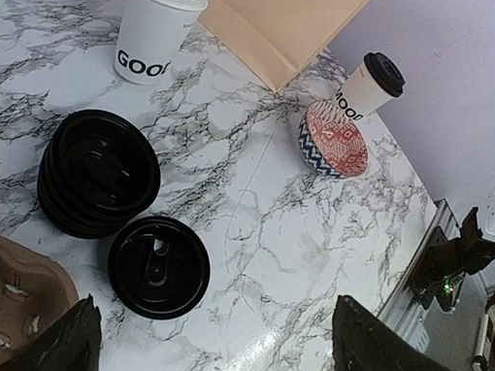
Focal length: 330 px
**Question:** remaining TCP advance to the black lids at <101, 172>? (Unit: cm)
**Answer:** 14.9cm

**Question:** Would the gripper have to move left or right to meet the black lids at <101, 172>?
**Answer:** Left

